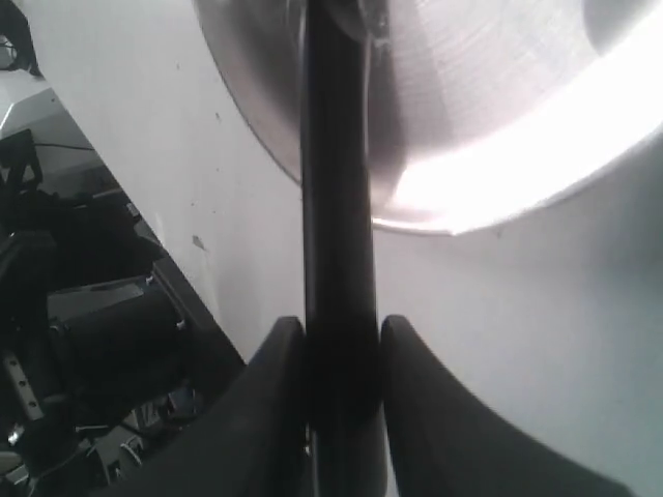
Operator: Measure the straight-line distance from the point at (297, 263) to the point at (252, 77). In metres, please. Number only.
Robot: 0.100
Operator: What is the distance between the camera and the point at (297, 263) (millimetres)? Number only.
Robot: 278
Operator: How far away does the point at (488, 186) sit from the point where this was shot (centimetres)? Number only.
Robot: 14.9
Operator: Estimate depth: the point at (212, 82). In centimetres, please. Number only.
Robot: 31.1
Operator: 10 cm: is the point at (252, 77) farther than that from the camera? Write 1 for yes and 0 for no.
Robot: 1
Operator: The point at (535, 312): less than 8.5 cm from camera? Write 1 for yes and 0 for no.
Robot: 0
